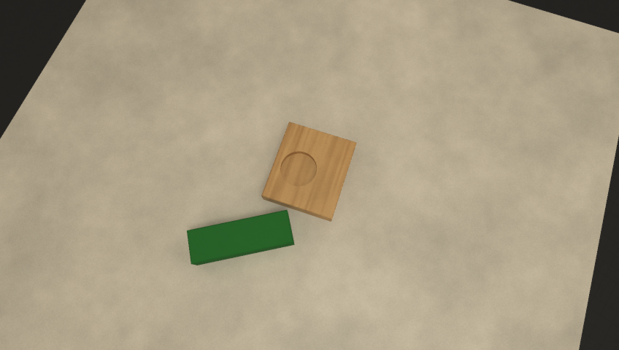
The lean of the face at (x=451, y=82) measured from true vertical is 90 degrees.
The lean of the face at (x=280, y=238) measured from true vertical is 90 degrees.
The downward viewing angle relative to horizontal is 74 degrees.
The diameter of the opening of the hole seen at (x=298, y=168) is 2.7 cm.
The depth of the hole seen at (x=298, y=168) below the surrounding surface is 0.5 cm.
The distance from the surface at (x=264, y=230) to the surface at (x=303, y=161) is 6.0 cm.
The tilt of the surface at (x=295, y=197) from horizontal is 0 degrees.
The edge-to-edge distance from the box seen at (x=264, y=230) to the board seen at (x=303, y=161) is 0.4 cm.
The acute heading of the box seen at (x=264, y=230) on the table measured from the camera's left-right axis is 12 degrees.
